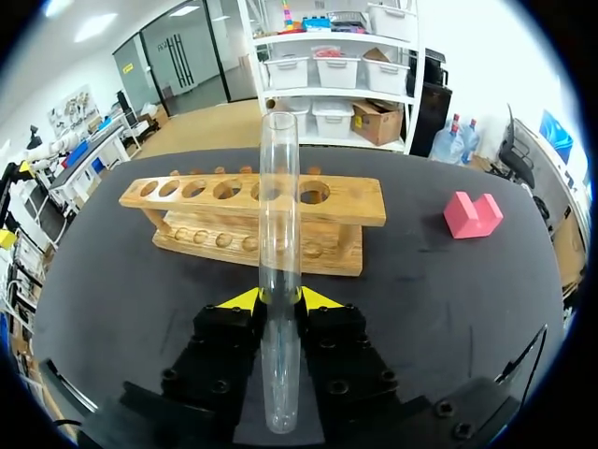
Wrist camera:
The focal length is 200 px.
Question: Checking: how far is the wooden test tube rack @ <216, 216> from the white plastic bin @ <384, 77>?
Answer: 52.6 inches.

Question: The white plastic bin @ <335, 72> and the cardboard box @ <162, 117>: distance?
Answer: 132.6 inches.

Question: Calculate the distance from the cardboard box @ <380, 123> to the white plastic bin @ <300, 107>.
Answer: 24.5 inches.

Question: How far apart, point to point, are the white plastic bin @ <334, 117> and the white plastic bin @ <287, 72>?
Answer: 18.3 inches.

